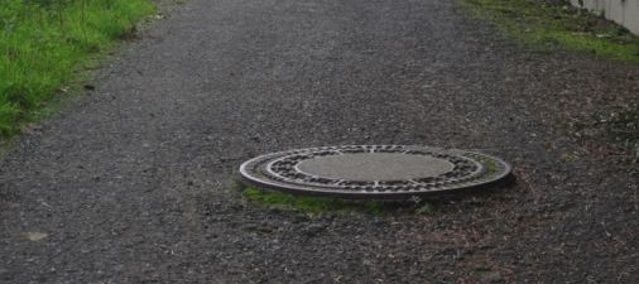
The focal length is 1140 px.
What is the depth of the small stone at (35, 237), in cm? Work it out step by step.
Opposite edges: (22, 235), (48, 235)
Actual size ≈ 11.0 cm
Apparent size = 48 − 22 = 26 px
Depth = focal length × actual size ÷ apparent size = 1140 × 11.0 ÷ 26 = 482.3 cm
